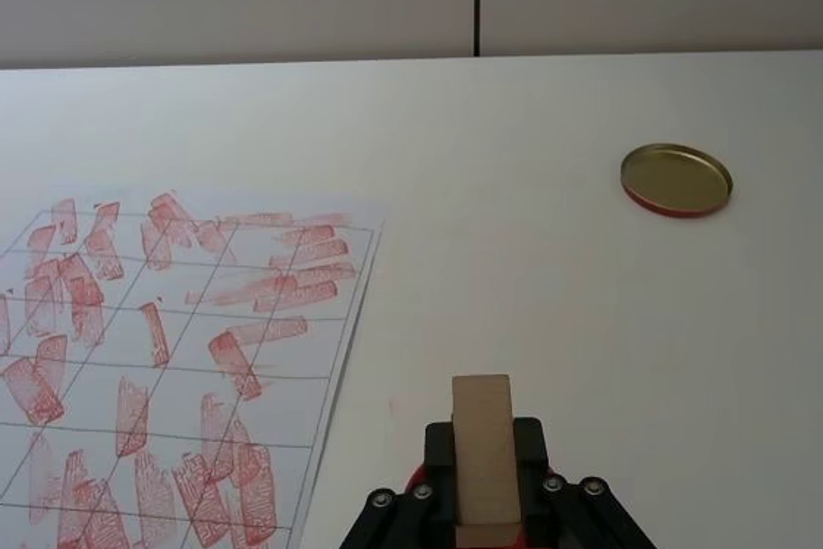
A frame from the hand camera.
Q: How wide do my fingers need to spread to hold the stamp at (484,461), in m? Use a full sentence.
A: The stamp at (484,461) is roughly 0.017 m across.
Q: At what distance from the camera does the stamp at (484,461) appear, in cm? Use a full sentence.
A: Looking through the camera, the stamp at (484,461) is about 15.9 cm away.
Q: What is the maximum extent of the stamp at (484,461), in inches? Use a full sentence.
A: The estimated length of the stamp at (484,461) is 1.8 in.
